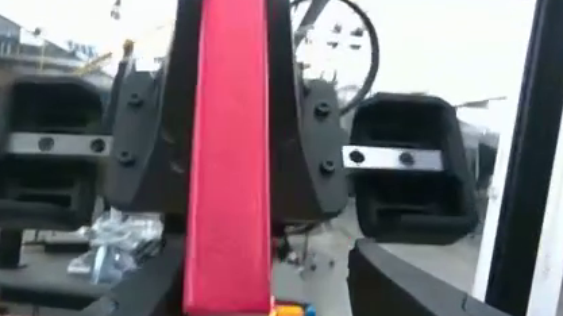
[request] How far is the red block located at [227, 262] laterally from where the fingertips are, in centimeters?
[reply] 1.1 cm left.
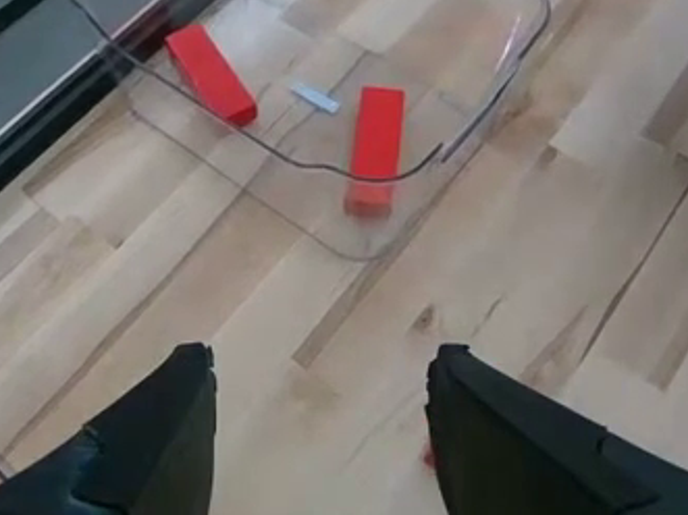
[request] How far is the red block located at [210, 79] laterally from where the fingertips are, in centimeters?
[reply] 4.6 cm left.
